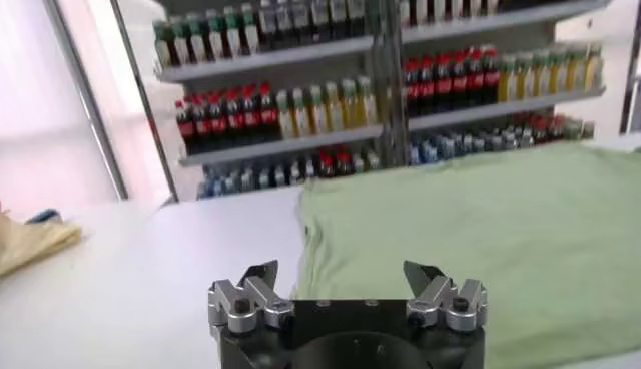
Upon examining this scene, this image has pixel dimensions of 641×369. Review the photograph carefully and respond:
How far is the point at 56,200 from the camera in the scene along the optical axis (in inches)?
82.55

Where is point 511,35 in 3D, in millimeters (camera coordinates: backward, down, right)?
(-1319, -609, 767)

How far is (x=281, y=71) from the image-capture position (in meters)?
1.278

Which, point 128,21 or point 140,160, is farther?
point 140,160

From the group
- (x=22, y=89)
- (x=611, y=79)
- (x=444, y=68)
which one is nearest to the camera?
(x=444, y=68)

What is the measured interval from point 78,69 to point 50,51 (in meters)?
0.143

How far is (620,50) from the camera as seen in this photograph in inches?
56.89

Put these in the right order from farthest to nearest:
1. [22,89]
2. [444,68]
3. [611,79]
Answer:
1. [22,89]
2. [611,79]
3. [444,68]

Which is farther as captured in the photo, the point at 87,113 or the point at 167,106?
the point at 87,113

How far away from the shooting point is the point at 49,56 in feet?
5.929

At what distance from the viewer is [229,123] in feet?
3.888

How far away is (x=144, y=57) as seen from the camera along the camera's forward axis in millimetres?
1305

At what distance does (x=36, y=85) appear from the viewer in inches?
72.42

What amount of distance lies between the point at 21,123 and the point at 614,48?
3.092 metres

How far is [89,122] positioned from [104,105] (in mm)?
136

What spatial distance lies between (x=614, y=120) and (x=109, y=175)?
2.862 m

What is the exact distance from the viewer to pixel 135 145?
214.1 cm

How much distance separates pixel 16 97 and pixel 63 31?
471 mm

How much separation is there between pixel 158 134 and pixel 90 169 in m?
1.115

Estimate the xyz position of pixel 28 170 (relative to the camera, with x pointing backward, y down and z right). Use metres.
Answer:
(-2.003, -0.093, -1.813)

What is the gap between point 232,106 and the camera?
1184 millimetres

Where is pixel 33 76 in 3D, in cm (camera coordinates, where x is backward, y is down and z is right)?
(-182.1, -61.1, -161.9)
